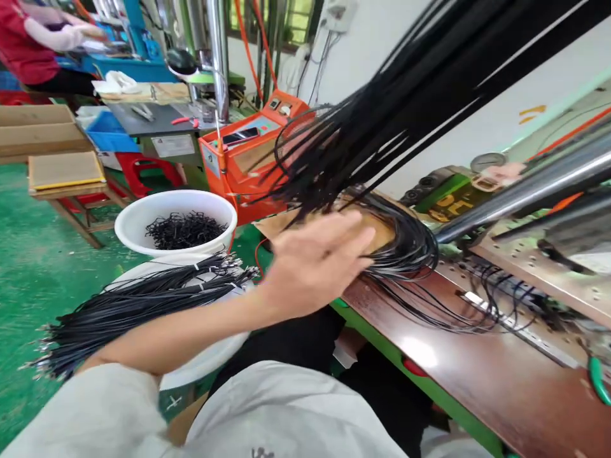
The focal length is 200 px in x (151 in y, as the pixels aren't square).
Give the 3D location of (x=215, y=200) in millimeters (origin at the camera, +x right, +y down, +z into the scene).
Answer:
(-512, -216, 1086)

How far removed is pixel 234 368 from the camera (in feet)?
1.31

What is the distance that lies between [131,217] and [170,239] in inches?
7.90

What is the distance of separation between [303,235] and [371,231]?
0.06 meters

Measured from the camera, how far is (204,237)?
0.94m

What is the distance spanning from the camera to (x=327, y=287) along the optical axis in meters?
0.17

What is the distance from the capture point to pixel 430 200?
64.8cm

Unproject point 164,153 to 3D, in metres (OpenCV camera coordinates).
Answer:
(-0.587, -0.419, 0.772)

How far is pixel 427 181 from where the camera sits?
0.58 m

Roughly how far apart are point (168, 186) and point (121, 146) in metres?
0.55

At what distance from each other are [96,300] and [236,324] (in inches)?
26.72

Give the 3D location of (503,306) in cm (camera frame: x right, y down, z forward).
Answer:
(40.7, 21.5, 46.2)

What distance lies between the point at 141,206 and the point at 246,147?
2.105 ft

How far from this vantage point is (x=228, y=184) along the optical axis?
2.880 feet

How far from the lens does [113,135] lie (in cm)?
99.7

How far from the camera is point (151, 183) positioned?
5.135ft

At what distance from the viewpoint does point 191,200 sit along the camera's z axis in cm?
105.0
